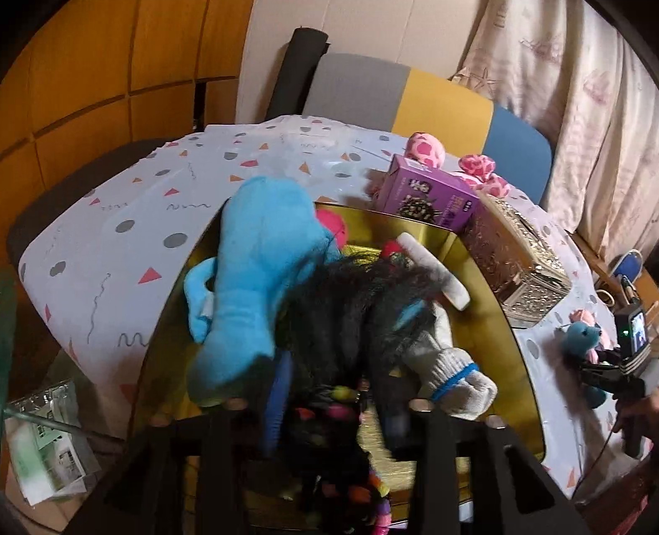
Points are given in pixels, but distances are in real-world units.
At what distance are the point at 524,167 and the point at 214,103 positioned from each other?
4.692 feet

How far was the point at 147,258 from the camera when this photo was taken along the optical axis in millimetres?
232

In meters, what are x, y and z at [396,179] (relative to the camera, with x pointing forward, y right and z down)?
(0.283, 0.079, -0.105)

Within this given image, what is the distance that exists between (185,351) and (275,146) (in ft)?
1.60

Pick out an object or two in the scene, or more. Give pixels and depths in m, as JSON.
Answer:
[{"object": "blue plush", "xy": [254, 264], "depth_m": 0.157}, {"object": "gold bin", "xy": [495, 296], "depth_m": 0.211}]

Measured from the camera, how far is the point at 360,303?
0.427ft

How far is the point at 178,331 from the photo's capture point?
0.15 meters

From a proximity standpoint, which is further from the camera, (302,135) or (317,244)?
(302,135)

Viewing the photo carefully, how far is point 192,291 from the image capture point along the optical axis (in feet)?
0.55

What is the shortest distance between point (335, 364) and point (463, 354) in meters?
0.11

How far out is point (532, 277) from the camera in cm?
20.4

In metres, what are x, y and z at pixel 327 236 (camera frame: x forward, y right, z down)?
(0.194, -0.002, -0.024)

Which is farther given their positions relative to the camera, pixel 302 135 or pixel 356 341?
pixel 302 135

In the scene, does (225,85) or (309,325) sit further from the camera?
(225,85)

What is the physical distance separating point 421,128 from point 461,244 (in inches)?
31.38

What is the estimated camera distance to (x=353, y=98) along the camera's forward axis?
33.83 inches

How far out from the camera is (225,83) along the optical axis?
0.97m

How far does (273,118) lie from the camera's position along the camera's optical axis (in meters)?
1.02
